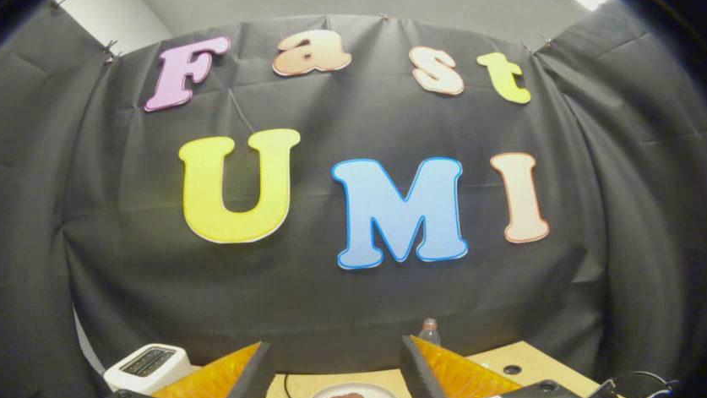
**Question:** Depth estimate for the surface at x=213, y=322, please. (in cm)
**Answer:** Approximately 61.3 centimeters.

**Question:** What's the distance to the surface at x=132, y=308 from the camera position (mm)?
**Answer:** Approximately 563 millimeters.

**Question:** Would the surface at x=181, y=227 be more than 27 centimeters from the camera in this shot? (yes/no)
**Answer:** Yes.

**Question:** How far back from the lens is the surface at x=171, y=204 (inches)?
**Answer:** Approximately 25.2 inches.

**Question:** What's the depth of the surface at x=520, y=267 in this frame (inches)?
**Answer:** Approximately 28.4 inches.

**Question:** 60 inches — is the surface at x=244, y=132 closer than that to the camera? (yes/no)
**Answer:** Yes.

